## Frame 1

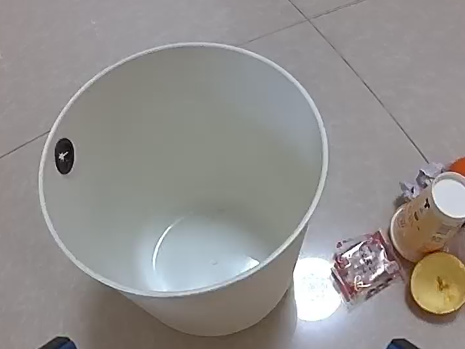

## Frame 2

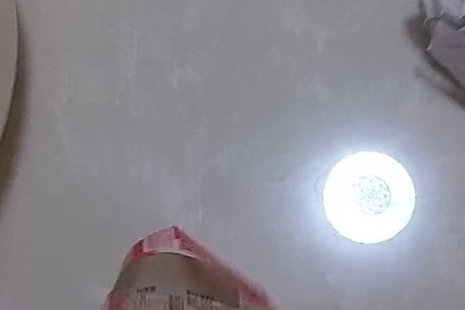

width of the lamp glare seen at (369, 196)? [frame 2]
1.3 inches

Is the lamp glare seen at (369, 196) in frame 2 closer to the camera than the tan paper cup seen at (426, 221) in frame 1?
yes

